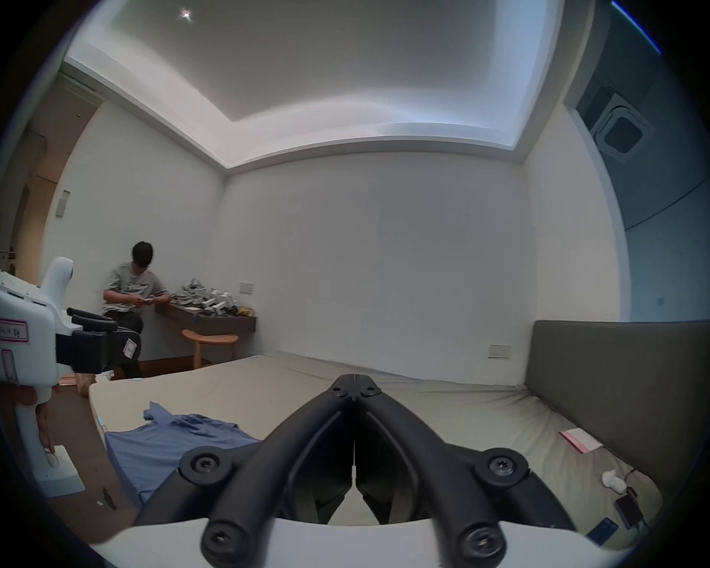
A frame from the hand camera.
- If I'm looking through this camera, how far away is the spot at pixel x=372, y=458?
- 0.2 feet.
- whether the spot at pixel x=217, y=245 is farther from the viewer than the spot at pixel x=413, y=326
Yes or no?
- Yes.
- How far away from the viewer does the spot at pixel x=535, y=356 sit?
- 3.5 feet.
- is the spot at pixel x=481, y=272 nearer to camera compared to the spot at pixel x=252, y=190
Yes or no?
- Yes.
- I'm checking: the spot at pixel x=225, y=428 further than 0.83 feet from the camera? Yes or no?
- Yes.
